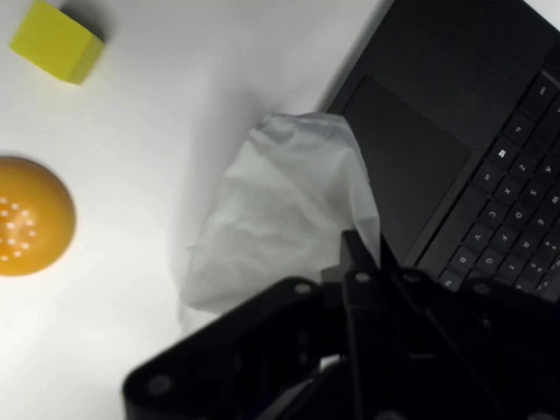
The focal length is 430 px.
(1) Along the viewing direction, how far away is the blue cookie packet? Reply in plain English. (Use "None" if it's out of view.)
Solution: None
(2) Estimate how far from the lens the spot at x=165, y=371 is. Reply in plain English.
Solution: The camera is separated from the spot at x=165, y=371 by 3.5 in.
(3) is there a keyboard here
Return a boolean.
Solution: true
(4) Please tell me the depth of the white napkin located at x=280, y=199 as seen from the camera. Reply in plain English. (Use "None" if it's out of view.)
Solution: The white napkin located at x=280, y=199 has a depth from the camera of 6.6 in.
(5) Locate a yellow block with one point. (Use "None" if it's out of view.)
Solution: x=56, y=42
